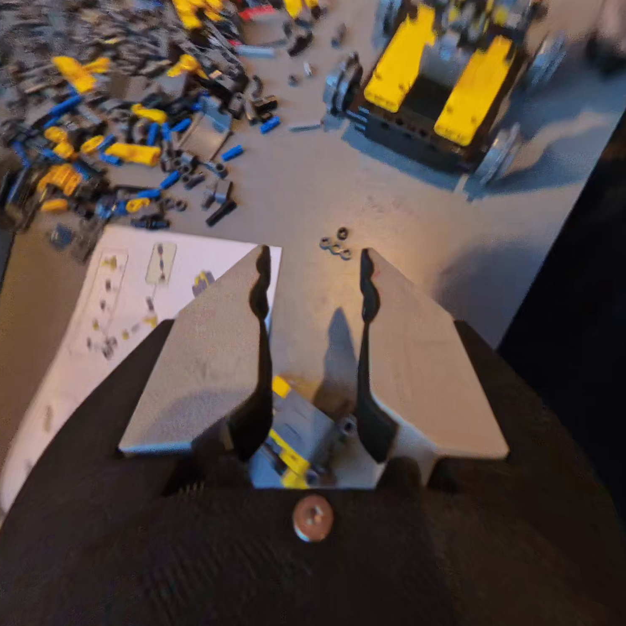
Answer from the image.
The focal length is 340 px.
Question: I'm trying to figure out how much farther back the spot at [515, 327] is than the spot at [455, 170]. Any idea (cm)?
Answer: about 4.2 cm

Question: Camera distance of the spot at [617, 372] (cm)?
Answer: about 20.1 cm

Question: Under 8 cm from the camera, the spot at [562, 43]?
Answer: no

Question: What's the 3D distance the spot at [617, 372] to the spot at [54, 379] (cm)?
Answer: about 33.5 cm

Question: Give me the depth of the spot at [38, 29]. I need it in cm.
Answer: about 24.1 cm

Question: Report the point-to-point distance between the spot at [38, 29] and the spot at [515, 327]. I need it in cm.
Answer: about 42.8 cm

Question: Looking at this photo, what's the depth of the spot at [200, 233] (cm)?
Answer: about 22.8 cm

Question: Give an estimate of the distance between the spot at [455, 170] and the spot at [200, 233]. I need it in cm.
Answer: about 17.5 cm

